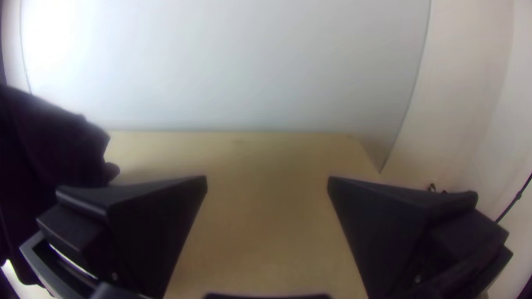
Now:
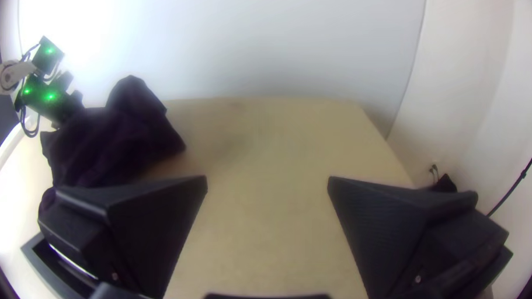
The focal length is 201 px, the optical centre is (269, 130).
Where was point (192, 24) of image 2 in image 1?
[193, 58]
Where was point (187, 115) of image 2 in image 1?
[191, 154]
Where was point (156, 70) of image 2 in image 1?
[158, 102]
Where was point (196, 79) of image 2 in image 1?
[198, 112]
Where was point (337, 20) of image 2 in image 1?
[338, 53]
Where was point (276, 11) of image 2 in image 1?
[277, 46]
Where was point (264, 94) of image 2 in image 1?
[265, 127]
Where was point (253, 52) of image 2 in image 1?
[254, 87]
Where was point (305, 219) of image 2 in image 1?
[302, 261]
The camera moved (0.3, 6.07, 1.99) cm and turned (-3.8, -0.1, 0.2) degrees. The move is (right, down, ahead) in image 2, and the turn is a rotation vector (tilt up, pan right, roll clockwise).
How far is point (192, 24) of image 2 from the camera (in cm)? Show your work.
Match in image 1: (193, 58)
Lens distortion: too large to triangulate
Depth: about 47.4 cm
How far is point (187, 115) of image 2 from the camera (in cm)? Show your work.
Match in image 1: (191, 154)
Lens distortion: too large to triangulate
Depth: about 42.5 cm
